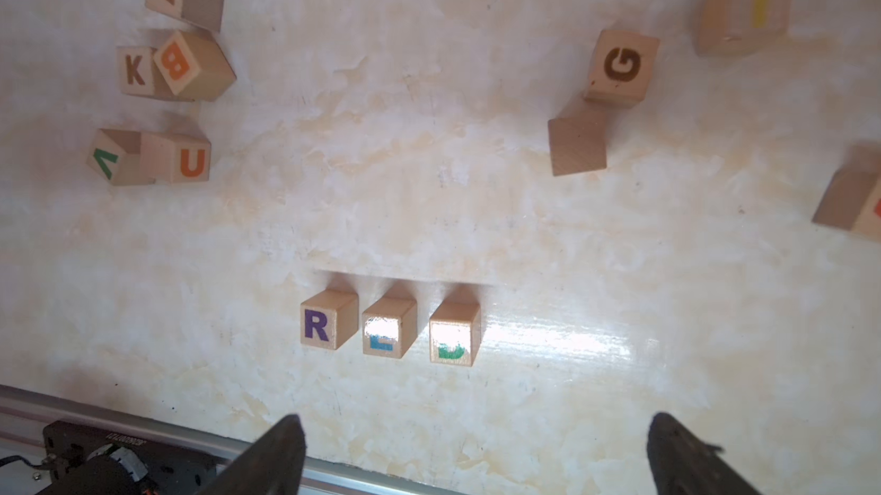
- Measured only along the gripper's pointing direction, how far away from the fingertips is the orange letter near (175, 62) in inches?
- about 7.8 inches
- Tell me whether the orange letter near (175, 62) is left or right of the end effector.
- left
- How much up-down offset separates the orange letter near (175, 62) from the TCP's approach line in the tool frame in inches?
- 3.1 inches up
